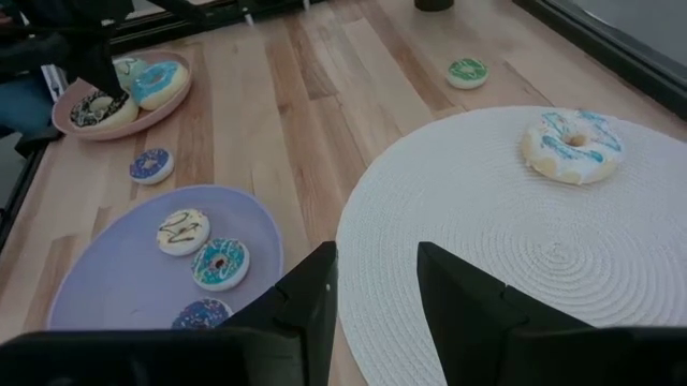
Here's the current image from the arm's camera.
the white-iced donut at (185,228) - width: 4.7 centimetres.
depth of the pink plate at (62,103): 49.1 centimetres.
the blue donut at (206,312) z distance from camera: 27.3 centimetres.
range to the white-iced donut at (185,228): 32.6 centimetres.
